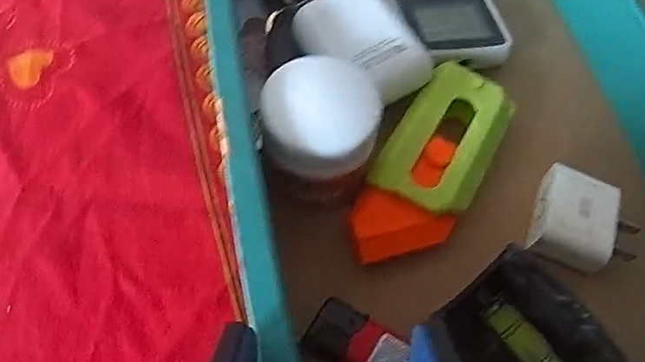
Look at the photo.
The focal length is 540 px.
Cropping away the lower part of the picture bit by bit, which of the red lighter or the white charger plug is the last to remain?
the white charger plug
In this frame rotated by 180 degrees, is the red lighter to the left or right of the black level?
right
If a tool must reach the black level from the side facing the white-lidded jar, is that right or left, from the camera's view?
left
Leave the leftmost of the two items and take the other. Which one gets taken, the white charger plug or the red lighter?
the white charger plug
Suppose the white charger plug is pushed on its left side, camera view. Does it slide toward the white-lidded jar?
no
Measured horizontally, which side edge of the photo is a longer distance from the red cloth at [41, 171]: left or right?
right
